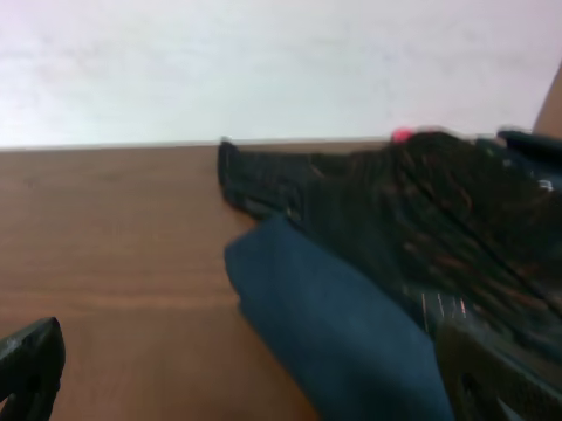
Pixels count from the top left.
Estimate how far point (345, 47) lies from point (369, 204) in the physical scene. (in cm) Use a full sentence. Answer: The vector from point (369, 204) to point (345, 47) has a length of 24.5 cm.
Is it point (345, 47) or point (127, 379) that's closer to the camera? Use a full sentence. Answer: Of point (345, 47) and point (127, 379), the lower depth value goes to point (127, 379).
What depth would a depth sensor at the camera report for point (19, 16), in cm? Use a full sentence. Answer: From the lens, point (19, 16) is about 45.4 cm away.
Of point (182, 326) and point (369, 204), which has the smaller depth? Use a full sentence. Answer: Of the two, point (182, 326) and point (369, 204), the one nearest the camera is point (182, 326).
